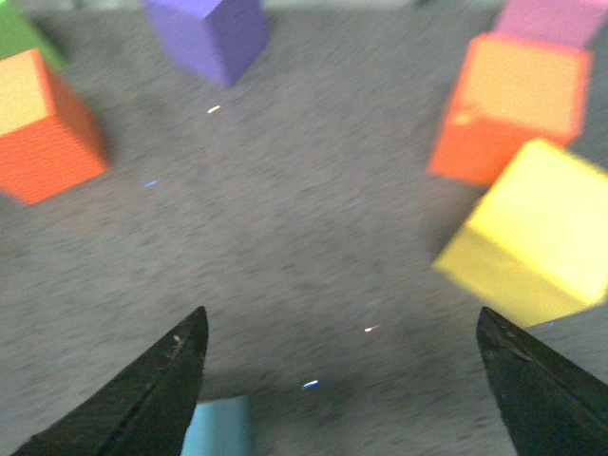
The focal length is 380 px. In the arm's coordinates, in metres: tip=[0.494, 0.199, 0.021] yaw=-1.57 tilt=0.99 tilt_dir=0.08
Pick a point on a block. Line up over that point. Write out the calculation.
Block: pixel (528, 251)
Where the gripper would land: (343, 368)
Gap right in the picture ≈ 0.080 m
Gap up in the picture ≈ 0.040 m
Picture right, in the arm's axes = (cos(yaw), sin(yaw)) = (cos(-1.57), sin(-1.57)) = (0.001, -1.000)
Picture up, in the arm's axes = (-sin(yaw), cos(yaw)) = (1.000, 0.001)
Move = gap right × picture right + gap up × picture up = 0.080 × (0.001, -1.000) + 0.040 × (1.000, 0.001) = (0.040, -0.080) m
Goal = tip + move = (0.494, 0.199) + (0.040, -0.080) = (0.534, 0.119) m
Distance to move = √(0.040² + (-0.080)²) = 0.089 m
Already lined up (within 0.02 m)? 0.089 ≥ 0.02, so no
